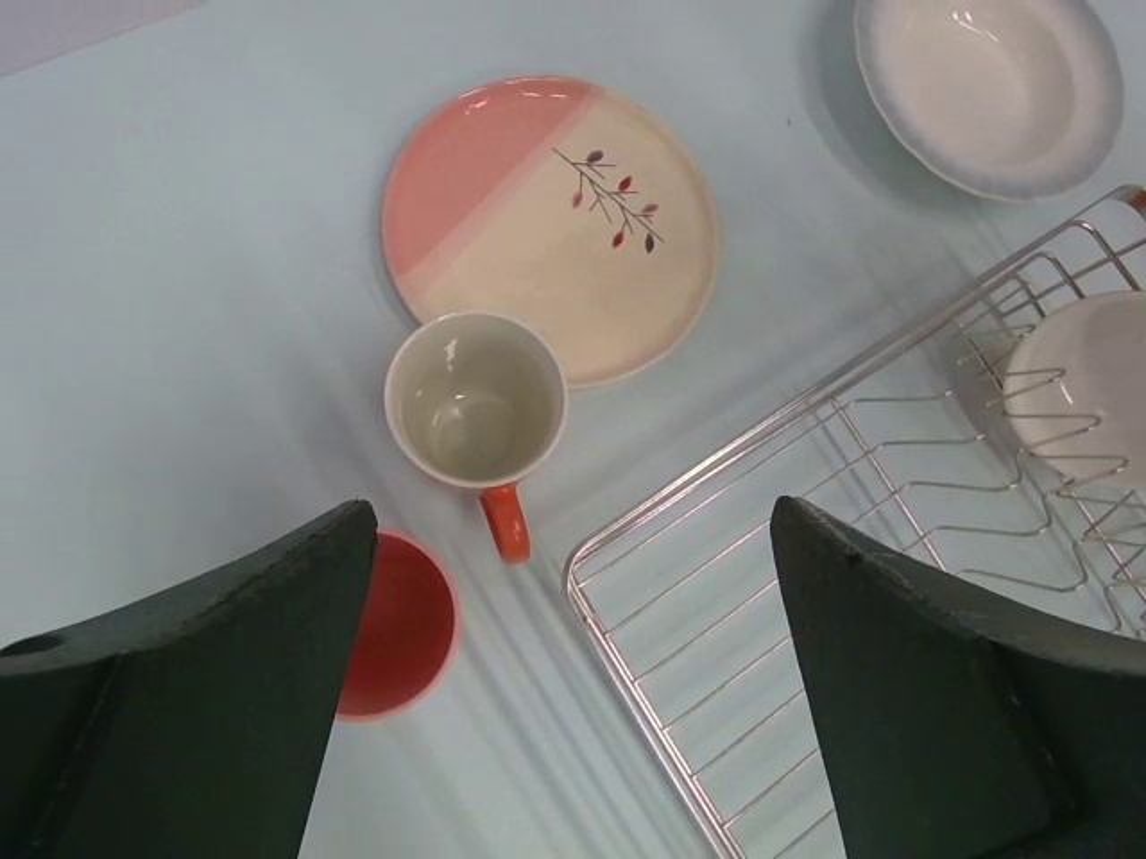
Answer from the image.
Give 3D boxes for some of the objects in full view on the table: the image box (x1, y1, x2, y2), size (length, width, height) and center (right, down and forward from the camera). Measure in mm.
white mug: [385, 311, 568, 564]; [108, 79, 91]; [-41, 3, 366] mm

